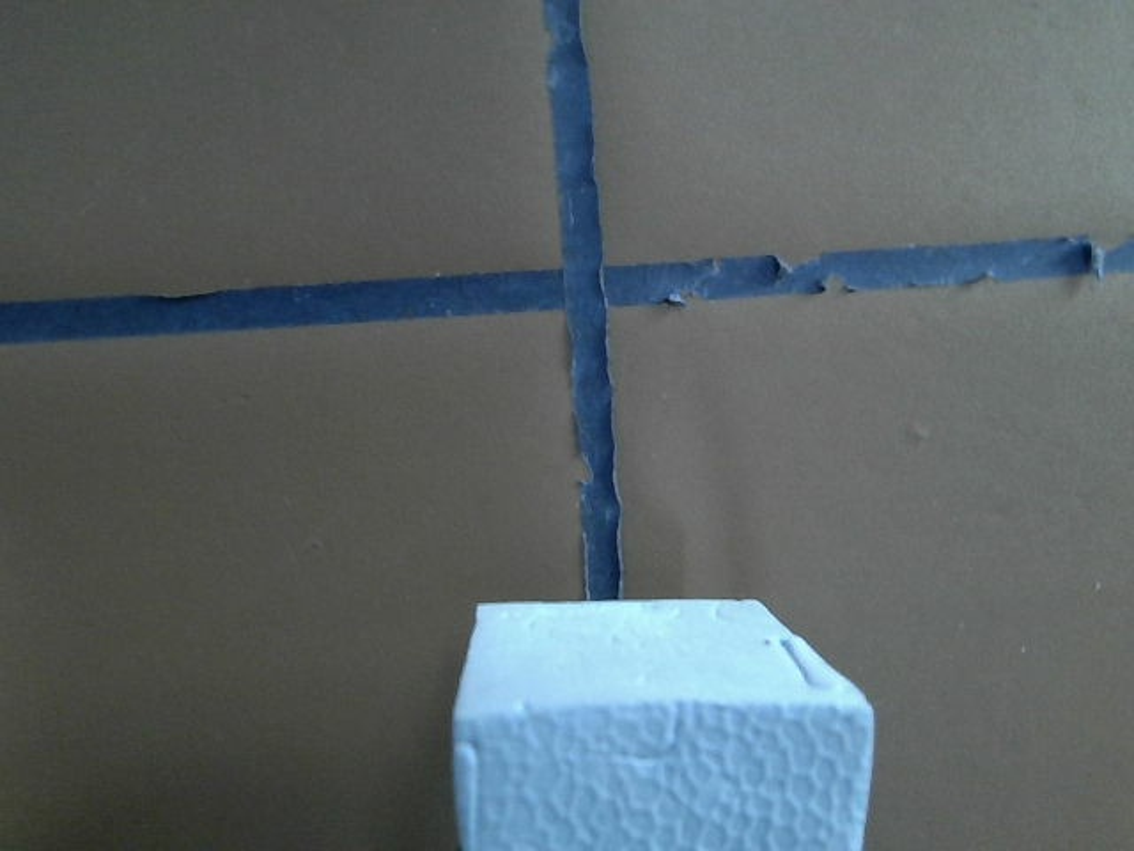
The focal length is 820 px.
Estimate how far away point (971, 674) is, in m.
0.205
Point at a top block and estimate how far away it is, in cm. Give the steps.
Location: (660, 726)
Endpoints: (454, 726), (872, 726)
Apparent size = 872 − 454 = 418 px
Physical size ≈ 6.4 cm
Depth = focal length × physical size ÷ apparent size = 820 × 6.4 ÷ 418 = 12.6 cm
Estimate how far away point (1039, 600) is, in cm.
20.5
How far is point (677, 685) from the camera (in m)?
0.130
